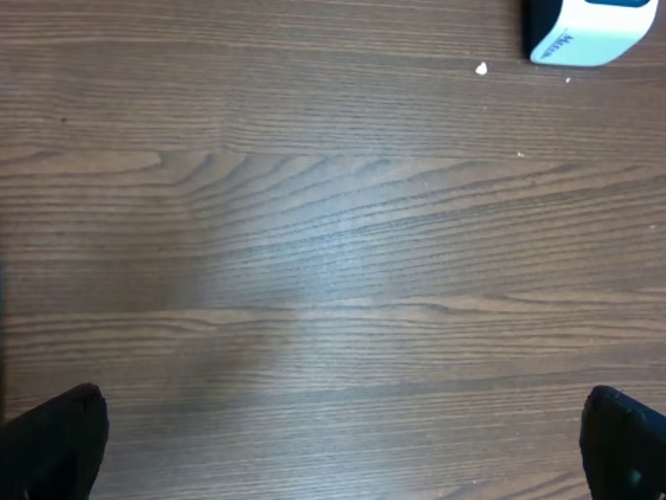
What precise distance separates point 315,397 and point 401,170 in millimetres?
203

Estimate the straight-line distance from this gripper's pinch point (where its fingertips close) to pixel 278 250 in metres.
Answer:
0.275

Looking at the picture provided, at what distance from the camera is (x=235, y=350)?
355 millimetres

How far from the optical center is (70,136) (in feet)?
1.114

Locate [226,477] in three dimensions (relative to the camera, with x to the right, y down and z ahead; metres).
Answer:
(-0.083, 0.177, 0.350)

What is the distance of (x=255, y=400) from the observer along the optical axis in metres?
0.356

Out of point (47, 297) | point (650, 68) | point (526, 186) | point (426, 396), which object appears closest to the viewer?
point (47, 297)

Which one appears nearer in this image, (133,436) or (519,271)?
(133,436)

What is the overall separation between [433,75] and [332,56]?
0.091 meters

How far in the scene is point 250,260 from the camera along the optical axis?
360mm

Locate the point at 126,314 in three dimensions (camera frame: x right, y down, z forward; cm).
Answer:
(-15.6, 4.9, 34.2)

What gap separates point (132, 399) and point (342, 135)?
26.5 centimetres

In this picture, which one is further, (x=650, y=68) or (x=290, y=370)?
(x=650, y=68)

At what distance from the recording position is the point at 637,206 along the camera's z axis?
1.408 feet

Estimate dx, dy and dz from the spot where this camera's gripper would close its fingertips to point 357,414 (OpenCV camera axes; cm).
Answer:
(2.0, 10.1, 27.5)

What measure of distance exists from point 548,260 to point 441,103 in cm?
17.2

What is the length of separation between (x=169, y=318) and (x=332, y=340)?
0.422 feet

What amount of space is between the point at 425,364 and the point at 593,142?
10.42 inches

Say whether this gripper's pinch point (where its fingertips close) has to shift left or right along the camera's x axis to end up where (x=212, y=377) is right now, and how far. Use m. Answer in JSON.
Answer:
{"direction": "left", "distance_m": 0.093}

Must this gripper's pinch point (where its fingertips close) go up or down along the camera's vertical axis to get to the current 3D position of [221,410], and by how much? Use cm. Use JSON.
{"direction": "down", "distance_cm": 9.1}

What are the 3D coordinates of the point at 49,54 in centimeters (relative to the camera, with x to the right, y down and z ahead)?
(-21.4, -14.7, 34.0)

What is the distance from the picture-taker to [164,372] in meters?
0.345

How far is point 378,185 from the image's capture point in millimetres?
382

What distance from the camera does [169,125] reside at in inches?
13.91

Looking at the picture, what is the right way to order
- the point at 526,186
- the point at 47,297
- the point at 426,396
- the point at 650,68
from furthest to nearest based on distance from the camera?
the point at 650,68 → the point at 526,186 → the point at 426,396 → the point at 47,297

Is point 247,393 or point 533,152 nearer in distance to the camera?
point 247,393

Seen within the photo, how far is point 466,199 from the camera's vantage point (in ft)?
1.301
